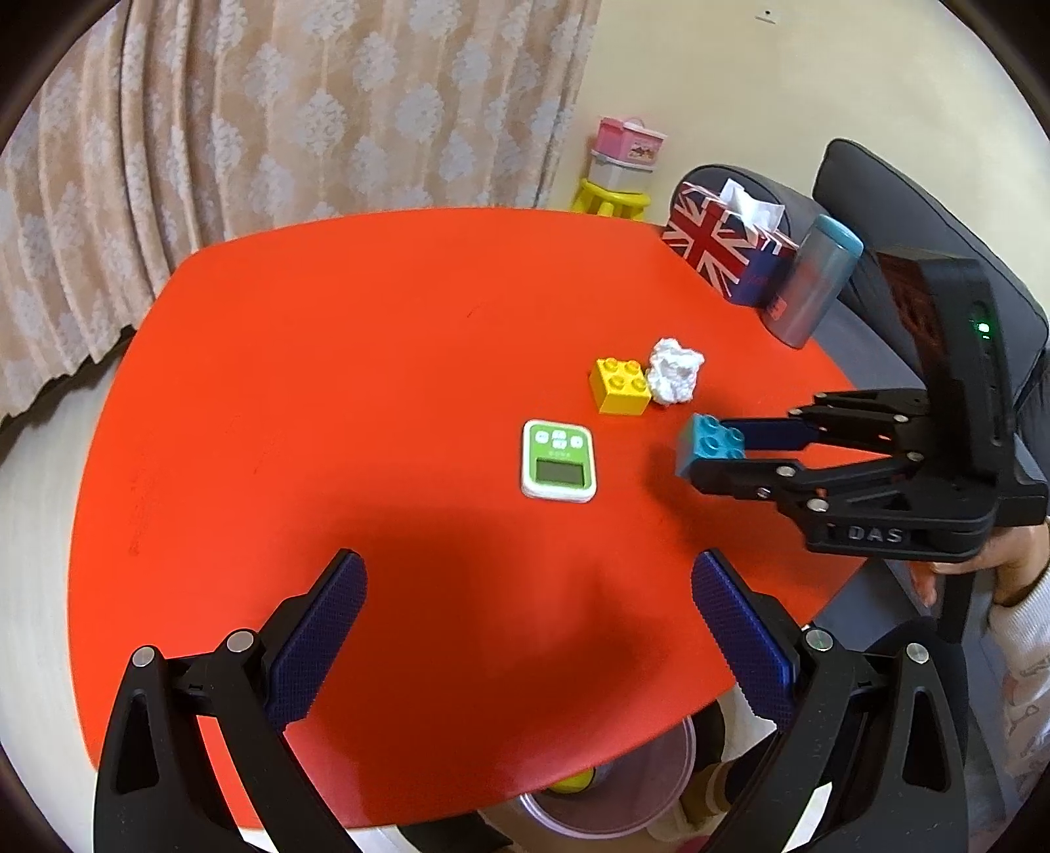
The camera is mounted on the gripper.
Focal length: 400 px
Prompt: A vertical line starts at the photo's centre and slides sideways. To reach a side edge without ever crossing the Union Jack tissue box at [745, 262], which way should it slide, left or right? Format: JSON
Response: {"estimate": "left"}

Prompt: If the left and right halves of the photo were swapped, would the Union Jack tissue box at [745, 262] end up in the left half? Format: JSON
Response: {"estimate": "yes"}

